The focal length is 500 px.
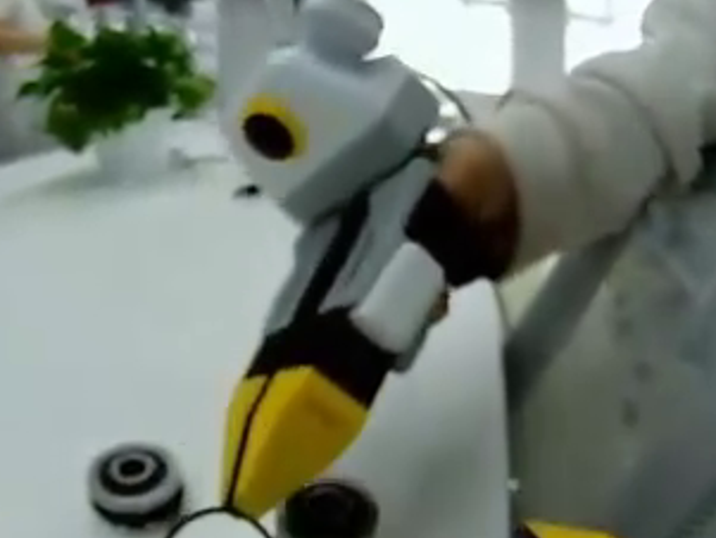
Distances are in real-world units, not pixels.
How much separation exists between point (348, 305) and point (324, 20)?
10.8cm

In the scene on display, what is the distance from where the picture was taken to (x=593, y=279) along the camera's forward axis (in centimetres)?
32.6

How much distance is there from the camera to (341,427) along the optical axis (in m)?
0.147

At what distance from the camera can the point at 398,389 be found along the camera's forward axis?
0.986 feet

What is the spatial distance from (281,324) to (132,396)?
0.441ft

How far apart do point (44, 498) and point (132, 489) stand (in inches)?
2.08

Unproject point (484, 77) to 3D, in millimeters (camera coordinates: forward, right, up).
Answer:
(4870, 1370, 1953)

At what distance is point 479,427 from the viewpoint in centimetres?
27.1

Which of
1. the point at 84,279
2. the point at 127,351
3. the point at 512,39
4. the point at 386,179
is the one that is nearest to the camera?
the point at 386,179

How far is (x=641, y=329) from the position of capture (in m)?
0.271

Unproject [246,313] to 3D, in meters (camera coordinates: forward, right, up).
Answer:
(0.378, -0.085, -0.034)

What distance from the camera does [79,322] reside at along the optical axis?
33.9 cm

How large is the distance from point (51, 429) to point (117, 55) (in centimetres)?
71.1

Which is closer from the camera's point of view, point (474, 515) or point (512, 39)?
point (474, 515)

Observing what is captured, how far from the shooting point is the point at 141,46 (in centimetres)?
75.1

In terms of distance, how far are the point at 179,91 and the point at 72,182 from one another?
272 mm

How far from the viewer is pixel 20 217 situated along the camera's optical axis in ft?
1.984

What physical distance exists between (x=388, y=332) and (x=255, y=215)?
0.510 meters

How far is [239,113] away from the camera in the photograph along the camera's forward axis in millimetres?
190

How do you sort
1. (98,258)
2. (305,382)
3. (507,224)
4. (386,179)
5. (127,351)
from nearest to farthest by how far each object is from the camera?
(305,382) → (386,179) → (507,224) → (127,351) → (98,258)

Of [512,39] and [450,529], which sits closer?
[450,529]

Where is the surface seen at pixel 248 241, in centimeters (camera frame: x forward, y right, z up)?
(53.5, -11.7, 3.0)

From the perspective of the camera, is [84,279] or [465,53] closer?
[84,279]
